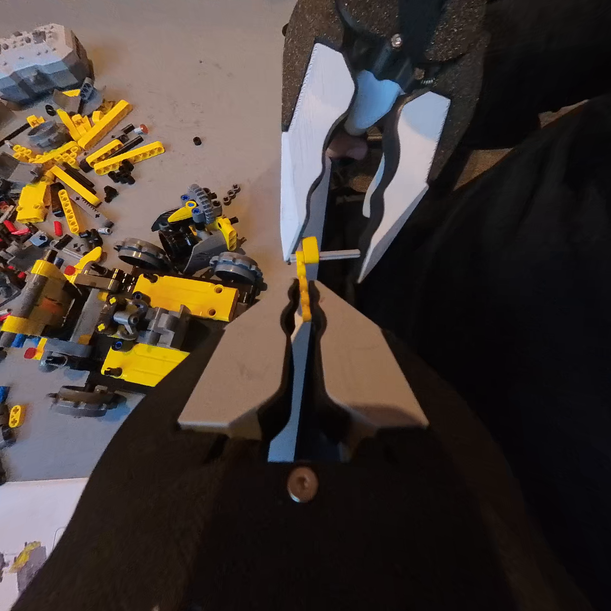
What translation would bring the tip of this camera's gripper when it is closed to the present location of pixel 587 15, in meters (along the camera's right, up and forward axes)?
(0.198, 0.188, 0.027)

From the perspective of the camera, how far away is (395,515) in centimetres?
4.6

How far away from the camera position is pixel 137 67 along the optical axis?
0.31m

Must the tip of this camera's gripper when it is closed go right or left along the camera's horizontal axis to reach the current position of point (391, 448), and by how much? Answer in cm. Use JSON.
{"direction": "right", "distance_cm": 2.0}

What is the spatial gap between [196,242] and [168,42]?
0.31 m

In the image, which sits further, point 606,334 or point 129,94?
point 129,94

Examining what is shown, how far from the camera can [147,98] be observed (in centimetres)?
29.2

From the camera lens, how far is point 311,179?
12.9 cm

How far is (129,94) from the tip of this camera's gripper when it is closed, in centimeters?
33.6

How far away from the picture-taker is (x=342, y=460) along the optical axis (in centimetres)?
17.1

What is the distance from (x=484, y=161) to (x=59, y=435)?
81.4 centimetres

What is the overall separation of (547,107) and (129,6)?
519 mm

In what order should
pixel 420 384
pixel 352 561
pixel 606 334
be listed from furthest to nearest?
pixel 606 334 > pixel 420 384 > pixel 352 561

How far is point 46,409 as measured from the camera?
0.20 meters

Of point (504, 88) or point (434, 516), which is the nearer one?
point (434, 516)

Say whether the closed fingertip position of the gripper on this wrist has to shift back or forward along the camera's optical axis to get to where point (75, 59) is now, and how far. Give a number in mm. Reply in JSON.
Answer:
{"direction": "forward", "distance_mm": 131}

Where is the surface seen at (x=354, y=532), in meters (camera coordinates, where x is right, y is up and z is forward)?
(0.008, -0.039, 0.044)

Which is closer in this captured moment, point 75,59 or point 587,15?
point 587,15

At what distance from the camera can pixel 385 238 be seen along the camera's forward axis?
14.0 centimetres

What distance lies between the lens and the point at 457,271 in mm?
163

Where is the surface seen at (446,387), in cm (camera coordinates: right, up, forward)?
(4.1, -2.4, 7.4)

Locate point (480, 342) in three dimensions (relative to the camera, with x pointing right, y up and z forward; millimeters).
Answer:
(97, -21, 143)

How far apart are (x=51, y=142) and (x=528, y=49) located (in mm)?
432

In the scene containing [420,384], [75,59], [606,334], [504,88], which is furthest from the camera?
[75,59]

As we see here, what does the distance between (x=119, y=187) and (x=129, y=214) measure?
0.04m

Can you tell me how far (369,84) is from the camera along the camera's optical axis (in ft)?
0.46

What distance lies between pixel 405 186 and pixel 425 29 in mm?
67
